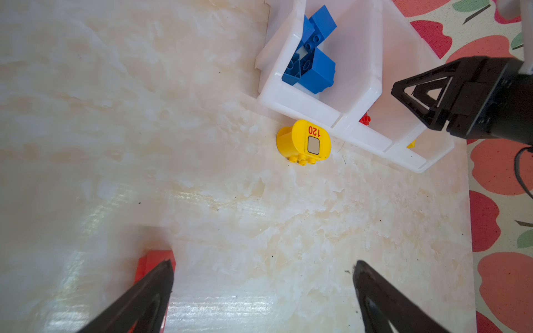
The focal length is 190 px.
how far do I still have to push forward to be even with the blue lego @ column 317, row 64
Use millimetres.
199mm
What would it take, sideways and vertically, for the arm to point at the blue lego @ column 317, row 64, in millimetres?
Right by 72mm, up by 86mm
